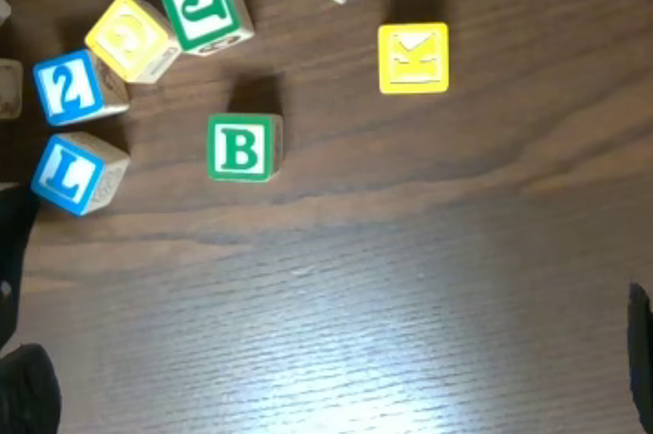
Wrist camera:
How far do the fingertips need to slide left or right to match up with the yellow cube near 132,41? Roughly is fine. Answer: 9 cm to the left
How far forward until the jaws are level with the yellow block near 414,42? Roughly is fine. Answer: 19 cm
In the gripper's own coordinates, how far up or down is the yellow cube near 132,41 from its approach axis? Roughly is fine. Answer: 1 cm up
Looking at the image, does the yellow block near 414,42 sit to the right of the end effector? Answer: yes
